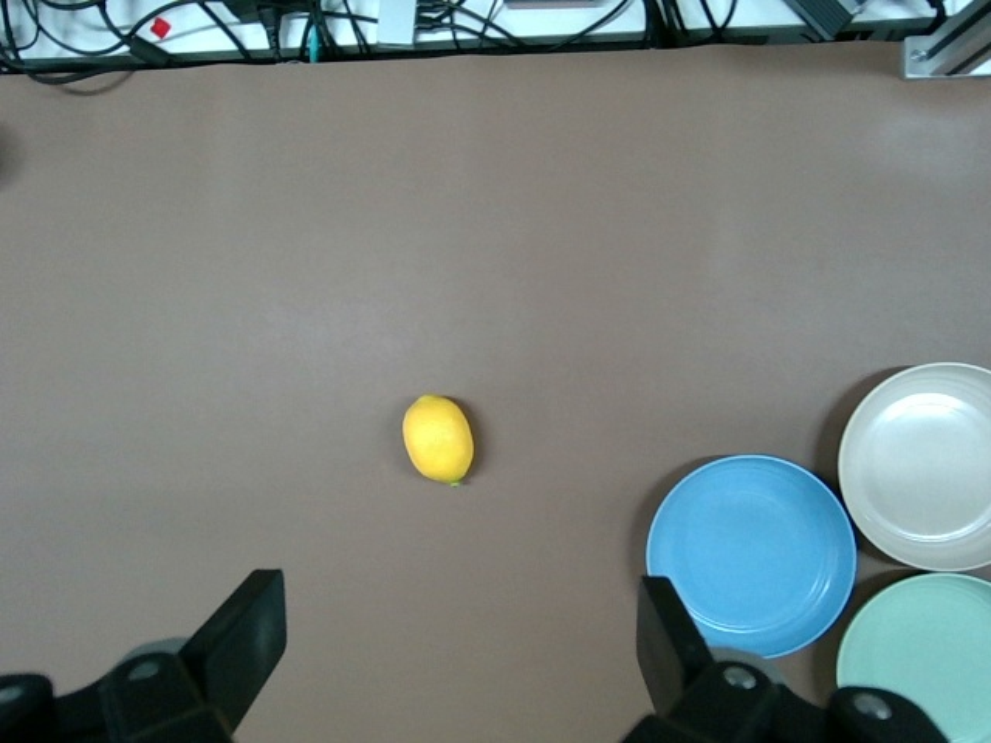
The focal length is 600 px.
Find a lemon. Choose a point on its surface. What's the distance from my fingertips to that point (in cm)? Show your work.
Where the fingertips would meet: at (462, 605), depth: about 16.4 cm
Lemon: at (438, 438), depth: about 55.8 cm
Forward = object depth - fingertip depth = 55.8 - 16.4 = 39.4 cm
Right of the fingertips: about -4.7 cm
Down from the fingertips: about -0.6 cm
Total distance = sqrt(forward^2 + right^2 + down^2) = sqrt(39.4^2 + (-4.7)^2 + (-0.6)^2) = 39.7 cm
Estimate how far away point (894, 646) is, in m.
0.574
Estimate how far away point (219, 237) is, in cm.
63.1
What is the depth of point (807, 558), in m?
0.581
